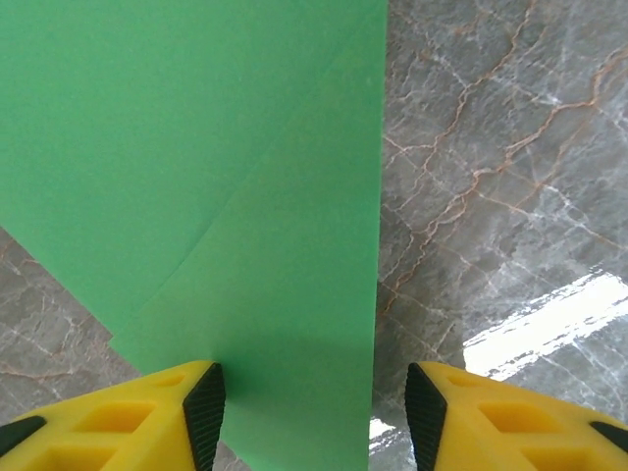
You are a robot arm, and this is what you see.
How far apart are the jaw tips and the green paper at pixel (201, 195)? Answer in inches. No need to be exact.
2

